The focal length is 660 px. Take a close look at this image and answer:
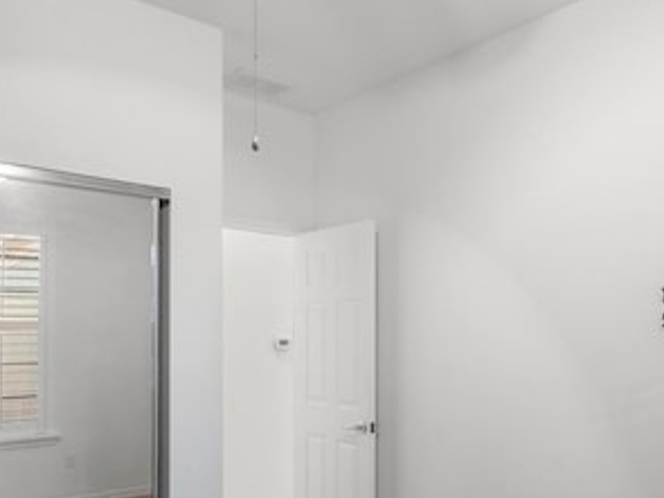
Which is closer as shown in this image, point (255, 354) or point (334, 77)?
point (334, 77)

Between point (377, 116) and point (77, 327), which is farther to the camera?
point (377, 116)

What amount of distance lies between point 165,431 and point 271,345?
2361mm

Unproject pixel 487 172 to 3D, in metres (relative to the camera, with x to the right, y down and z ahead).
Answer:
(0.79, -0.38, 3.34)

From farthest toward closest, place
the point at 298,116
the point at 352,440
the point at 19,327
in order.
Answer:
1. the point at 298,116
2. the point at 352,440
3. the point at 19,327

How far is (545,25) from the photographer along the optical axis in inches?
122

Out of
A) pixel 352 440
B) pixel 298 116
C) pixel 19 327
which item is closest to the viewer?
pixel 19 327

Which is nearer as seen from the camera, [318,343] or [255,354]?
[318,343]

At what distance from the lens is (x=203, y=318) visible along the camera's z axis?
3.29 m

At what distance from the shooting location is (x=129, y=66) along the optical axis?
10.7ft

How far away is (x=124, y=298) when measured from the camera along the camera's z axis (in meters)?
3.12

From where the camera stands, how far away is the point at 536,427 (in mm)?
2903

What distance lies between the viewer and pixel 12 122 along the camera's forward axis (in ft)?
9.72

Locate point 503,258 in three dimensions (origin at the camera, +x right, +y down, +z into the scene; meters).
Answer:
(0.85, 0.05, 3.19)

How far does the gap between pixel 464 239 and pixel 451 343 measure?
1.80ft

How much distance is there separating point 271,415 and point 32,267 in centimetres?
283

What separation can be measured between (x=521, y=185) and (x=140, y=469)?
85.8 inches

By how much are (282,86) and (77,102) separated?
1.37 meters

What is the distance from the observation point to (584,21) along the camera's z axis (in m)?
2.92

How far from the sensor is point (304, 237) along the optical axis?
439cm

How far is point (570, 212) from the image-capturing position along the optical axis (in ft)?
9.47

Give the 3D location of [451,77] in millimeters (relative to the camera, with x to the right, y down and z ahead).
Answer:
(654, -899, 3613)

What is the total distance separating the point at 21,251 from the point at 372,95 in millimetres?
2152
